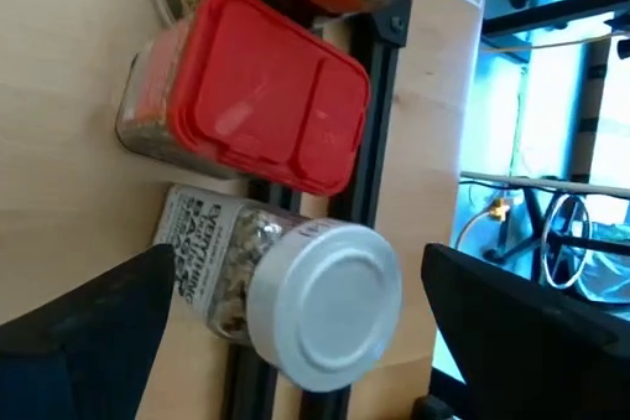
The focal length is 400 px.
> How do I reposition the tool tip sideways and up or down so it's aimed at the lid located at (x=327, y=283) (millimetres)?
6 millimeters to the right, 1 millimeter down
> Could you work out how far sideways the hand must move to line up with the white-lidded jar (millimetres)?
3 millimeters to the left
